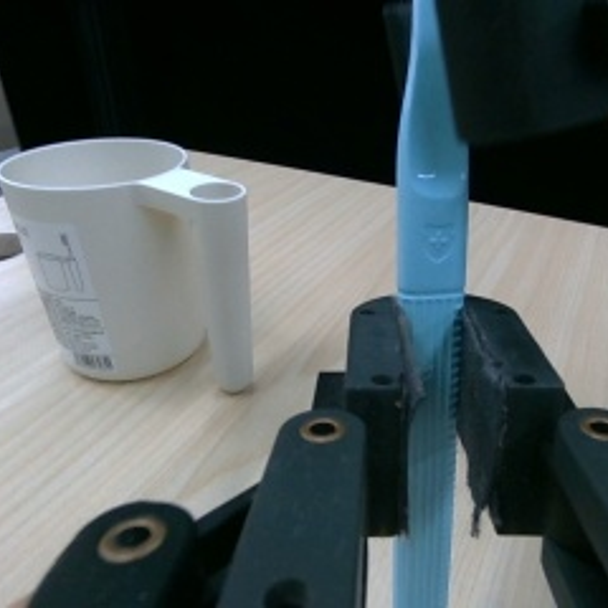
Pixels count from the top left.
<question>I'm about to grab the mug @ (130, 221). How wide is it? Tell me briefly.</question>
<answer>9.1 centimetres wide.</answer>
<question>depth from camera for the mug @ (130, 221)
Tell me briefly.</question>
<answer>Somewhere near 21.6 centimetres.</answer>
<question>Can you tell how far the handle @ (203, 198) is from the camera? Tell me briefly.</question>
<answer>Roughly 21.1 centimetres from the viewpoint.</answer>
